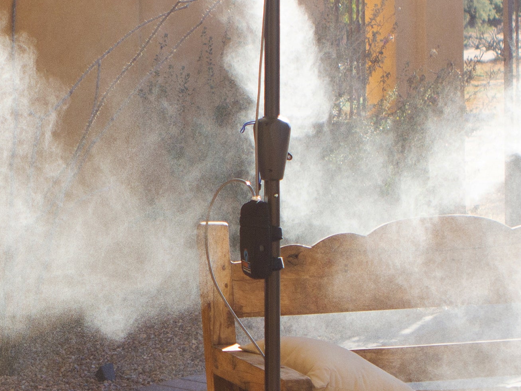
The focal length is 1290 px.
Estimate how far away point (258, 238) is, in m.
2.799
